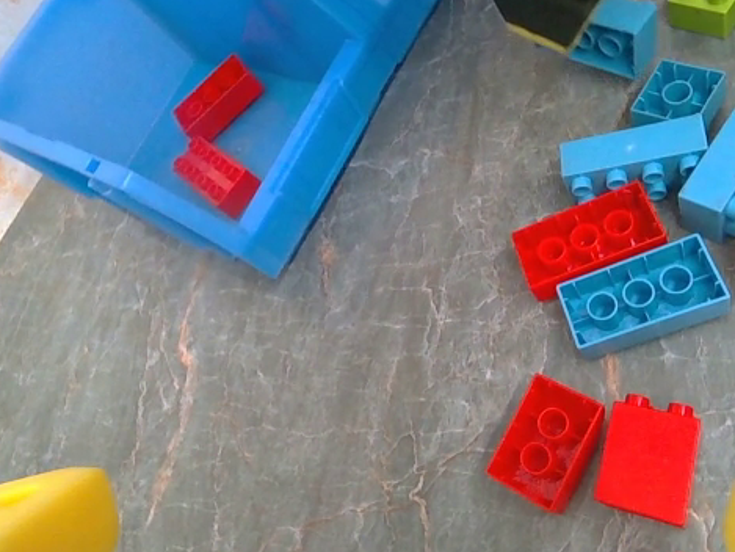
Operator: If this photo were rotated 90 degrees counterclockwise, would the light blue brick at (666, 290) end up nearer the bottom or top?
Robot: top
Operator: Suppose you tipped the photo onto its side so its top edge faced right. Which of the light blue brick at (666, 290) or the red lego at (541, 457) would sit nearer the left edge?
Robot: the red lego
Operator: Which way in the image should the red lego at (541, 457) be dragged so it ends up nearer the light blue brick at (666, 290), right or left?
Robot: right
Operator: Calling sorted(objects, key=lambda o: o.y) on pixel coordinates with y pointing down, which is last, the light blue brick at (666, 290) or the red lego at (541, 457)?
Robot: the red lego
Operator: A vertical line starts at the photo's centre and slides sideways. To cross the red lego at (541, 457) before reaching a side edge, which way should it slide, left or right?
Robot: right
